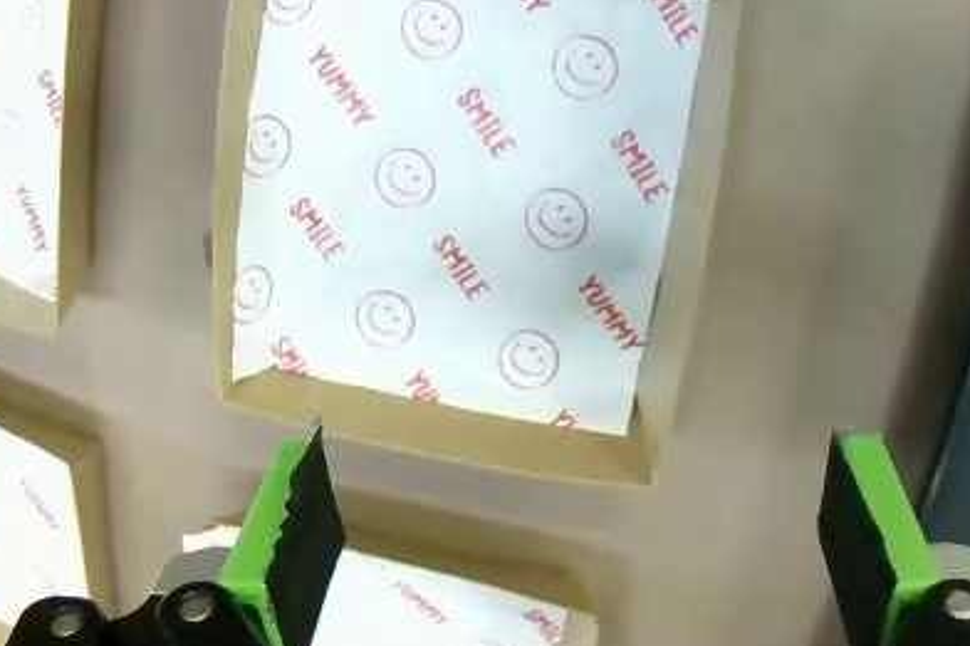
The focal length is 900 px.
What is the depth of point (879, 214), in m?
0.24
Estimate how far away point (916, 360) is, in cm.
25.1
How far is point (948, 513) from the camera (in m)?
0.25
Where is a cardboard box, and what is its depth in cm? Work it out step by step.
Pixel: (369, 417)
Edge pixels: (219, 151), (712, 218)
Size in pixels = sqrt((712 - 219)**2 + (218 - 151)**2) = 498 px
Physical size ~ 14.7 cm
Depth = focal length * physical size / size in pixels = 900 * 14.7 / 498 = 26.6 cm
